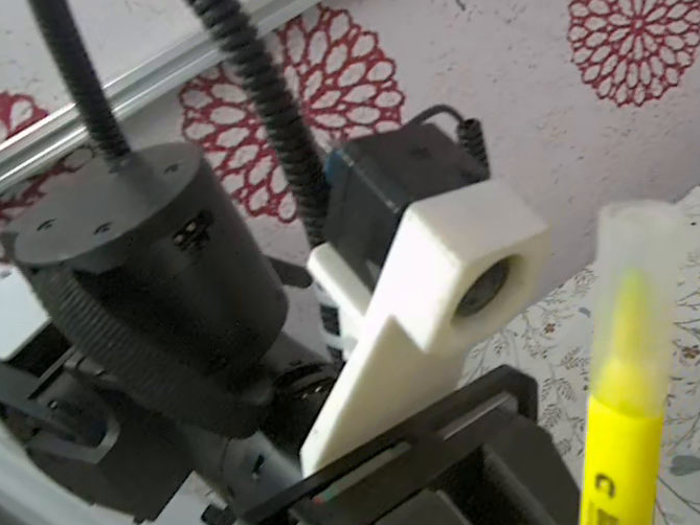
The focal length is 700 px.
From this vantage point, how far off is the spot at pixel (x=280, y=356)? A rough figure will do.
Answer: It's roughly 26 cm from the lens.
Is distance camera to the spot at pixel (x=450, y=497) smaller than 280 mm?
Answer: Yep.
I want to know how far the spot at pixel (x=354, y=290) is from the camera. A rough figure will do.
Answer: I'd estimate 18 cm.
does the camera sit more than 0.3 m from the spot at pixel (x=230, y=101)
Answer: Yep.
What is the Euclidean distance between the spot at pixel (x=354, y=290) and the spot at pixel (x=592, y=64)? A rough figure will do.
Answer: approx 64 cm
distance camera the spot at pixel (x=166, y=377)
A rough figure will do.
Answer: It's about 23 cm away.
